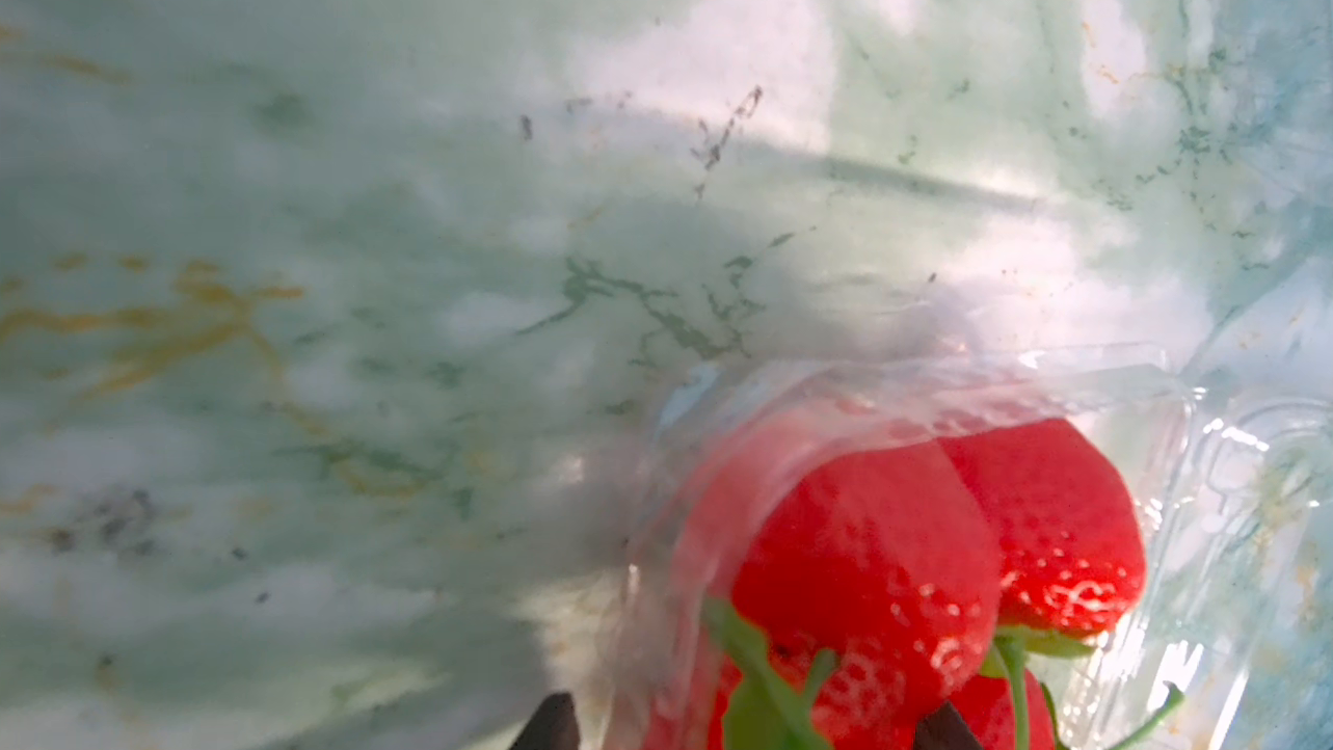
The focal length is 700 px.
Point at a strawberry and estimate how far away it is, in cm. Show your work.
Pixel: (1048, 489)
Edges: (1022, 426), (1090, 637)
Span in the image = √((1090 - 1022)² + (637 - 426)²) = 222 px
Physical span ≈ 3.3 cm
Depth = focal length × physical span / span in the image = 700 × 3.3 / 222 = 10.4 cm
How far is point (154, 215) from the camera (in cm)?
6.2
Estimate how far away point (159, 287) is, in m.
0.064
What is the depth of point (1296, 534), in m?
0.272
